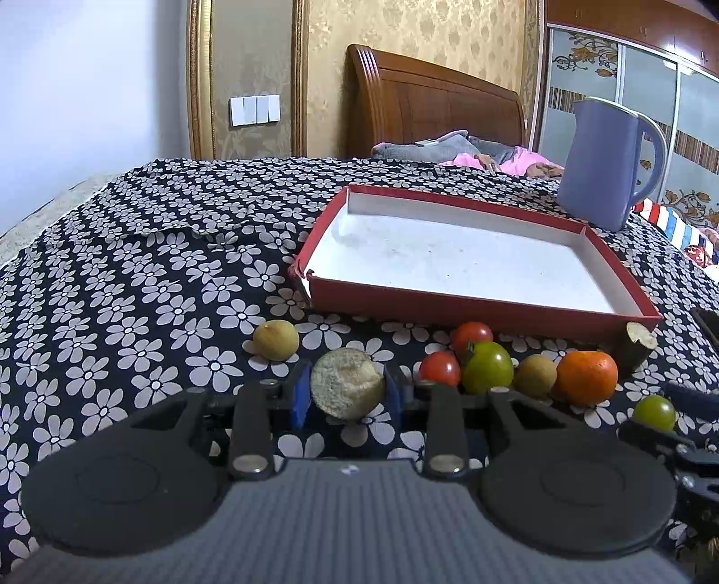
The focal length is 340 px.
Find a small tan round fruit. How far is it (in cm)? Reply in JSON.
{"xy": [275, 340], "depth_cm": 19.9}
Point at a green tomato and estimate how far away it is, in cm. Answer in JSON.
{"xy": [488, 367], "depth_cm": 17.4}
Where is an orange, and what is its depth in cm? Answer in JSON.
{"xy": [587, 378], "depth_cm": 15.8}
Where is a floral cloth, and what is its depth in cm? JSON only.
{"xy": [135, 288], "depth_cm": 25.6}
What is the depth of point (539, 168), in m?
1.518
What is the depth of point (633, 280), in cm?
24.7
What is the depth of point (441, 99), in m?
1.389
